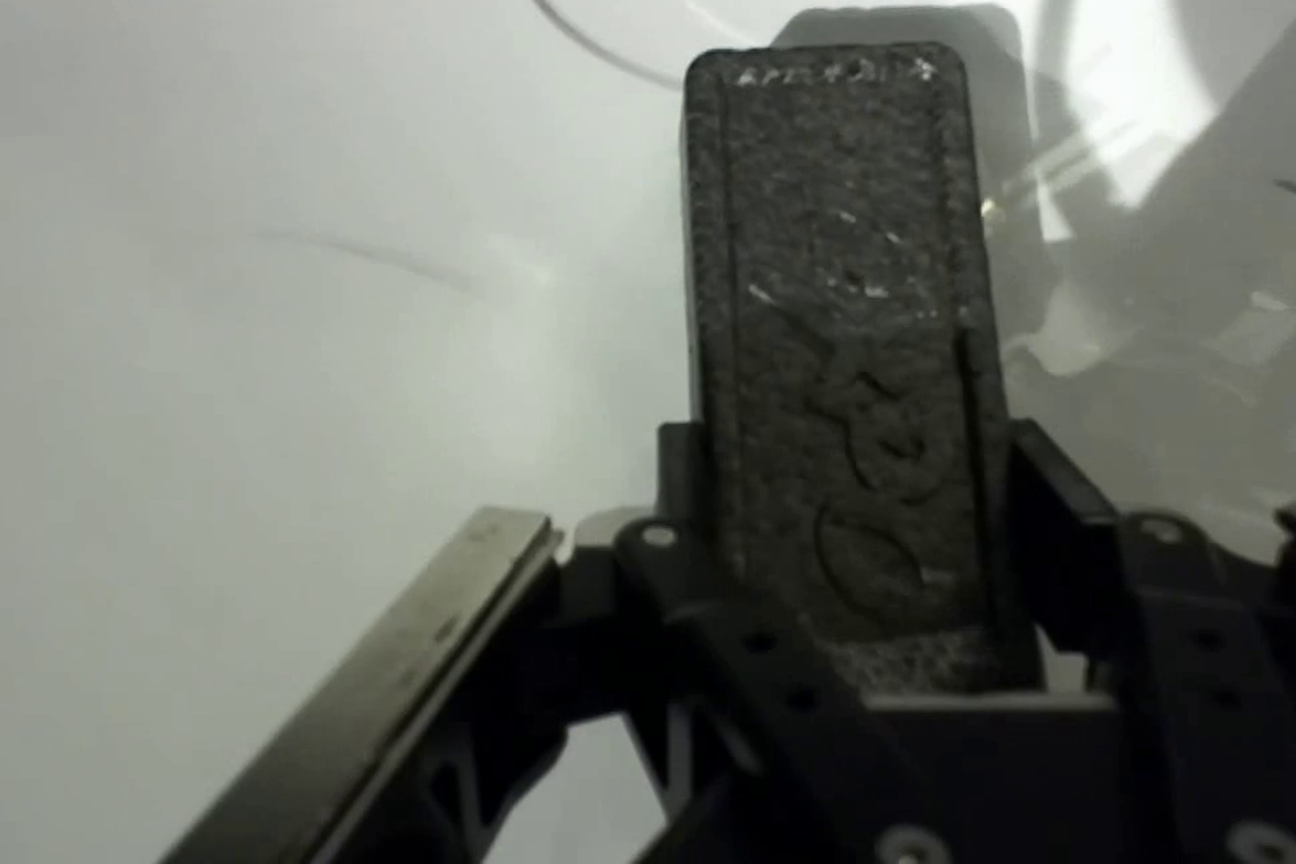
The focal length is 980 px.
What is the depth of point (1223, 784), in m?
0.08
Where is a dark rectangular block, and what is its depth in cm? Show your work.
Position in the image: (845, 290)
Opposite edges: (695, 391), (998, 352)
Size in pixels = √((998 − 695)² + (391 − 352)²) = 305 px
Physical size ≈ 5.0 cm
Distance = focal length × physical size ÷ size in pixels = 980 × 5.0 ÷ 305 = 16.1 cm
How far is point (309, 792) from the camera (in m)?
0.08
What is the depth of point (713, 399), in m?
0.16
